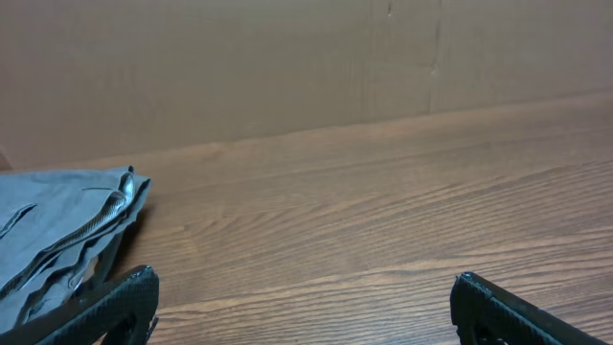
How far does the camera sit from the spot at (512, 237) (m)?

approx. 0.334 meters

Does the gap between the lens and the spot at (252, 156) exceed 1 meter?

no

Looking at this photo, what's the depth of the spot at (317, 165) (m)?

approx. 0.503 meters

